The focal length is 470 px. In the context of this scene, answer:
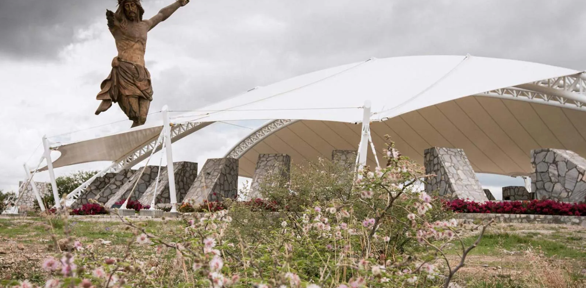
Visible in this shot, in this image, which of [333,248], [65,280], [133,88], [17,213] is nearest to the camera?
[65,280]

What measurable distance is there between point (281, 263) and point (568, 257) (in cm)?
500

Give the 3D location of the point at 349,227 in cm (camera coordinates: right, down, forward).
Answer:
(33, 48, 276)

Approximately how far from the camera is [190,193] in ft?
53.7

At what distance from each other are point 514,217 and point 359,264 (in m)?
9.63

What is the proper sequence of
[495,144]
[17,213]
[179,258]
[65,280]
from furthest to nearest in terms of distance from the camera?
1. [495,144]
2. [17,213]
3. [179,258]
4. [65,280]

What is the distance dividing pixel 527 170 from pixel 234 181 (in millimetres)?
13274

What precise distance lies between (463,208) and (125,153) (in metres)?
11.9

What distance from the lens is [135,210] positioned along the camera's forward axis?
12.7 m

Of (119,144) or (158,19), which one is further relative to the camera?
(119,144)

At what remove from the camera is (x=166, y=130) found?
11597mm

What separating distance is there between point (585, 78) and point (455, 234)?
41.1 ft

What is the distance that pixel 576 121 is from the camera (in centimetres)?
1540

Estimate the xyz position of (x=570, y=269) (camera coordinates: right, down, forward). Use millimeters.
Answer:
(2561, 1158, 4398)

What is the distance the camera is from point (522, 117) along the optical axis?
643 inches

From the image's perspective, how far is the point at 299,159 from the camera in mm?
21891

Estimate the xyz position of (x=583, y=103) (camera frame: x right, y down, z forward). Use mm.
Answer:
(7636, -1058, 12593)

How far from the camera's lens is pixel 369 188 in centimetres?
285

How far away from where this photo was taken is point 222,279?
5.03ft

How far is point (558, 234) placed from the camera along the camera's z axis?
25.4ft

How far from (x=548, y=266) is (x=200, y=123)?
1286 cm

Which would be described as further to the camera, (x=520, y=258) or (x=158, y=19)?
(x=158, y=19)
